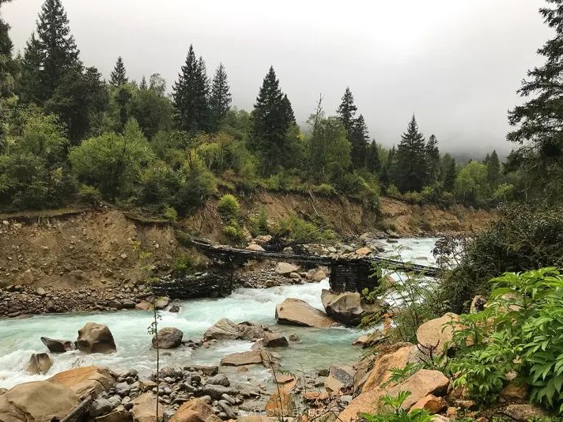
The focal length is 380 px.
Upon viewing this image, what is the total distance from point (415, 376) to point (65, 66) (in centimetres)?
4629

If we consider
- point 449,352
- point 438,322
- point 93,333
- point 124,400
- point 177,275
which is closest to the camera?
point 449,352

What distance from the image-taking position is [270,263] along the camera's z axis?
28.9 metres

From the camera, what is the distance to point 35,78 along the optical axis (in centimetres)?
4049

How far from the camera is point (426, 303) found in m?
9.16

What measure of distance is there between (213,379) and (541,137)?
15435 mm

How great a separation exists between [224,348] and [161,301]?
7217 mm

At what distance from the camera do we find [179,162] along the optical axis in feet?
130

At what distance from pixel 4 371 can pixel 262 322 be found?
9.26 meters

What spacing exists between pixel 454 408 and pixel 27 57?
54.8m

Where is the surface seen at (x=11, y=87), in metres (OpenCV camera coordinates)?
(-11.41, -5.24, 16.68)

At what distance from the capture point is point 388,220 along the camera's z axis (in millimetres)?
59751

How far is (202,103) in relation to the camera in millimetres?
55091

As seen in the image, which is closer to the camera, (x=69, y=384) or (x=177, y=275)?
(x=69, y=384)

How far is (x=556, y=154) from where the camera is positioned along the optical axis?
49.4 feet

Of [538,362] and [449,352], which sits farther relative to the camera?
[449,352]

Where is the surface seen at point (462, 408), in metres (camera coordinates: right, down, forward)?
(1.85, 2.01, 3.86)

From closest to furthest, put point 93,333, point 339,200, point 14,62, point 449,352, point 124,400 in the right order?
point 449,352 → point 124,400 → point 93,333 → point 14,62 → point 339,200

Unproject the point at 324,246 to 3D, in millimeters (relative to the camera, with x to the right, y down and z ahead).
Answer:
(4204, 3414, 37187)

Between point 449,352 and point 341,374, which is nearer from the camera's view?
point 449,352

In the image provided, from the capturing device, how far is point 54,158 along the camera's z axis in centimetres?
2741

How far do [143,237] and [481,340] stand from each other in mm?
22892

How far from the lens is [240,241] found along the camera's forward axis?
32.2 m
